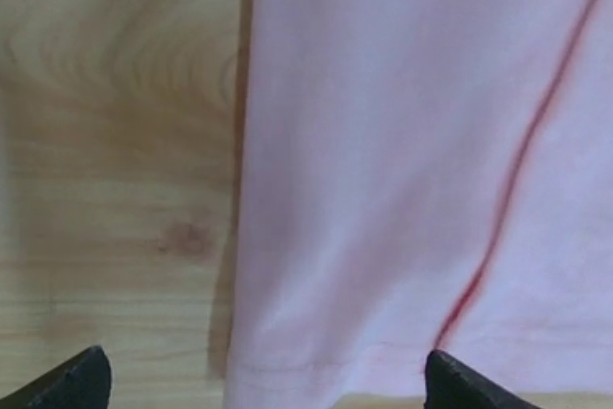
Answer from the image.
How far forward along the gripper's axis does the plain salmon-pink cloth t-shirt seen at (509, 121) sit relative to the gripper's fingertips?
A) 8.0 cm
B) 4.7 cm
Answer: A) 8.0 cm
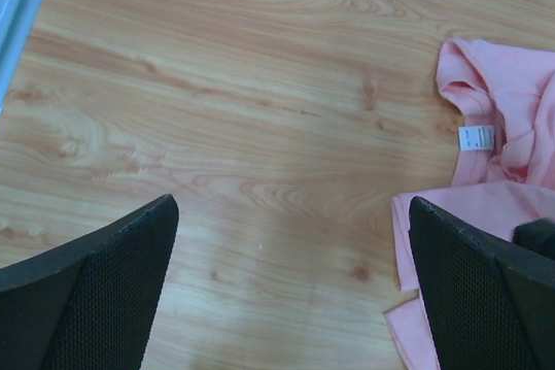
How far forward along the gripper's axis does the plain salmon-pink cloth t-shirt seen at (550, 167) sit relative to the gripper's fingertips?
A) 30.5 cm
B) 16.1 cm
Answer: B) 16.1 cm
